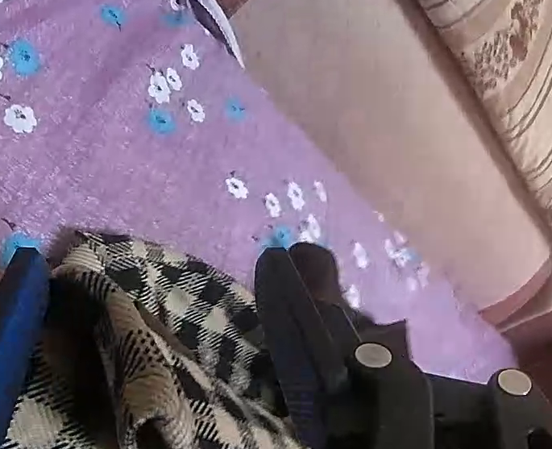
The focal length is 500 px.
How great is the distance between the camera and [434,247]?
2.241 feet

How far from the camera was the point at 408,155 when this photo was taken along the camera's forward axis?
577 mm

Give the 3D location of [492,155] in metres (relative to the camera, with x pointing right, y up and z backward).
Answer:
(0.282, 0.075, -0.596)

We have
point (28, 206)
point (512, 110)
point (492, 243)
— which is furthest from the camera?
point (492, 243)

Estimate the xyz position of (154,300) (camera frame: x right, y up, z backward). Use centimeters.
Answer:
(-6.1, -4.0, -25.1)

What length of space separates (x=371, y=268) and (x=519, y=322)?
562mm

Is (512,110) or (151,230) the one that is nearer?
(151,230)

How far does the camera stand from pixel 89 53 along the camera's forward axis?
0.975ft

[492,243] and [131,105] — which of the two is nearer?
[131,105]

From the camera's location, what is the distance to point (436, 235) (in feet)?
2.189

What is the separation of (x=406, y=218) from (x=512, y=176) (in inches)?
6.38

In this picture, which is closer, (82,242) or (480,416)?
(480,416)

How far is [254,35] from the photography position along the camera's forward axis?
47.5 centimetres

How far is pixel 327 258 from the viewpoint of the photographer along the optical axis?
0.366m

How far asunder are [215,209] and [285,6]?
238 millimetres

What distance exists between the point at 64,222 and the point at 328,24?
1.139 ft

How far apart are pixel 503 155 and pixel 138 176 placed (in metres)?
0.494

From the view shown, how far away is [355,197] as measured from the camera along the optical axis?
0.558 m

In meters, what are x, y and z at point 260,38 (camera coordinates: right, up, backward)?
(-0.011, 0.185, -0.477)

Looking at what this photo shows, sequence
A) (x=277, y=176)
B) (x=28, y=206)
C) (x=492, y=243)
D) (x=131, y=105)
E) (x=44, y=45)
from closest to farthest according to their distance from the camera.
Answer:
(x=28, y=206)
(x=44, y=45)
(x=131, y=105)
(x=277, y=176)
(x=492, y=243)

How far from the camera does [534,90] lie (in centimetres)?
53.9

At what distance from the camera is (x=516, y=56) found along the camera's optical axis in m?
0.504

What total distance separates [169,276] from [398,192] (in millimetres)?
412
